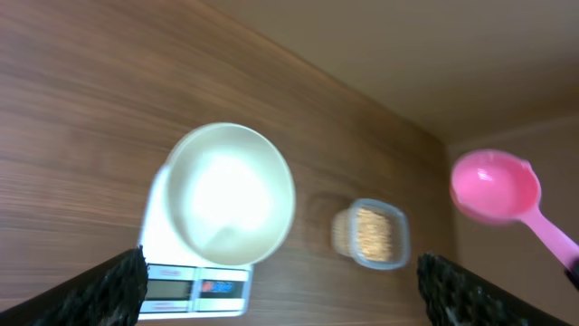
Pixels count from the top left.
(1) Which side of centre would the pink scoop @ (495, 186) appear on in a copy of this photo wrongly mirrored left-to-right twice, right or left?
Options: right | left
Solution: right
(2) To get the pink scoop @ (495, 186) out of the picture by the shortest sideways route, do I slide it right or left?
Options: left | right
Solution: right
